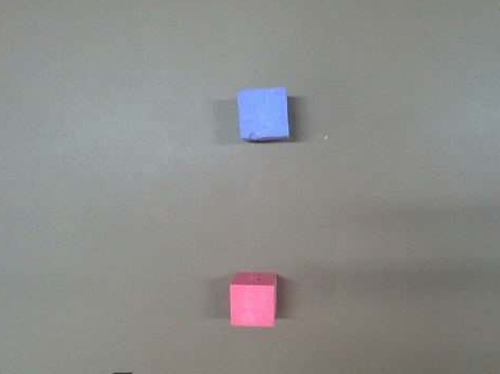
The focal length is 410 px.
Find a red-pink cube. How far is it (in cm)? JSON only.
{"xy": [253, 288], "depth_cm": 55.4}
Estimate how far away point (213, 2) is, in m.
0.540
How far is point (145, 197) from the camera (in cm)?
59.3
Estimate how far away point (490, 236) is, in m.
0.590
